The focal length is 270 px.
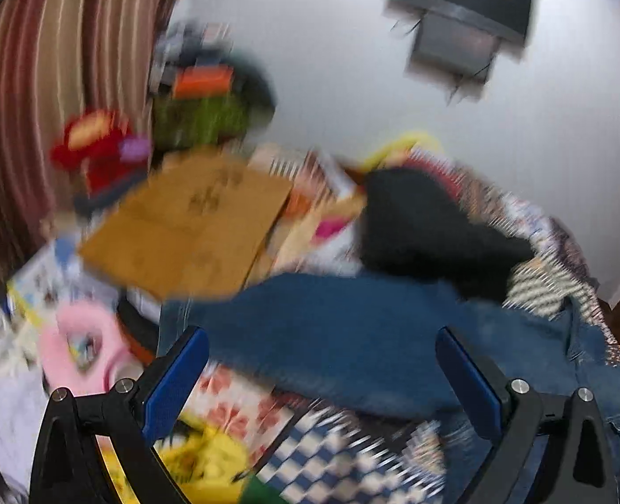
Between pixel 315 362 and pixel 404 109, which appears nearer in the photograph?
pixel 315 362

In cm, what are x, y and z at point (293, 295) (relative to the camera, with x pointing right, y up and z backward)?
(-1.8, -4.6, -28.6)

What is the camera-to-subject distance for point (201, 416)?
0.618ft

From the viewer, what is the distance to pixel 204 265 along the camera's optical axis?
41.2cm

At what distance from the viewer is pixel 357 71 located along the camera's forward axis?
3.772 ft

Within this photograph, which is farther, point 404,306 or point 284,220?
point 284,220

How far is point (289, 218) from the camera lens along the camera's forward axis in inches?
26.81

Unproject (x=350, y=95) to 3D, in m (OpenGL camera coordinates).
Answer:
(0.204, 0.815, -1.241)

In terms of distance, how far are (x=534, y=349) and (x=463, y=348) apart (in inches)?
11.50

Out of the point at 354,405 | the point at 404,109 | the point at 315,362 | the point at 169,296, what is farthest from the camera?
the point at 404,109

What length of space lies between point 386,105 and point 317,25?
58.6 centimetres

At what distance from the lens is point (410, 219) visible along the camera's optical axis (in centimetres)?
32.9

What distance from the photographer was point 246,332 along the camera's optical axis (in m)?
0.245

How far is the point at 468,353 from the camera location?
0.270 ft

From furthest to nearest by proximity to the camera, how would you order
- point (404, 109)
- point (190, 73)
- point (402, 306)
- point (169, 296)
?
point (404, 109)
point (190, 73)
point (169, 296)
point (402, 306)

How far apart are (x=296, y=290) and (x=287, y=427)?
5.89 inches

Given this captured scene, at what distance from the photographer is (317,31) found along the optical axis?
107.8 centimetres

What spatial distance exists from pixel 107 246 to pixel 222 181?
32.3cm

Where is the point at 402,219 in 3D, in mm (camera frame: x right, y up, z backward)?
(118, 42, -334)

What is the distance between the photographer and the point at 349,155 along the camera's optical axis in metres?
1.438

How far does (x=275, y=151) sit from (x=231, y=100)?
1.935 feet

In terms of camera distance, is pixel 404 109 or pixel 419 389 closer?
pixel 419 389

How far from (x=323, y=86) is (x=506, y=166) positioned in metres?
1.083
